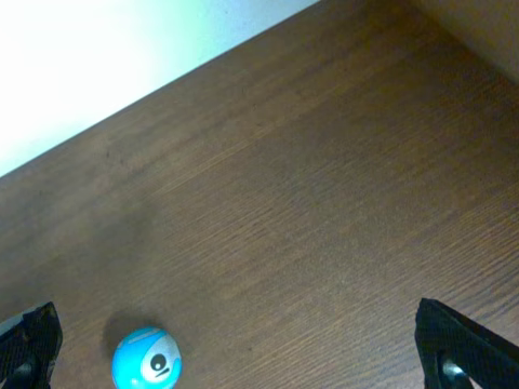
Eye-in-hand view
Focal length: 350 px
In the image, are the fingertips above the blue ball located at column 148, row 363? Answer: Yes
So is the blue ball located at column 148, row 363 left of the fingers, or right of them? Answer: Left
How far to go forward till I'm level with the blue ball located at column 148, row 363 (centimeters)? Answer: Approx. 12.6 centimeters
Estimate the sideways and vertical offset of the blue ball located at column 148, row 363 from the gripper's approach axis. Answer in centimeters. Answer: Left 6.5 centimeters / down 17.0 centimeters
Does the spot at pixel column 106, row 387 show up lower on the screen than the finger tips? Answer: Yes
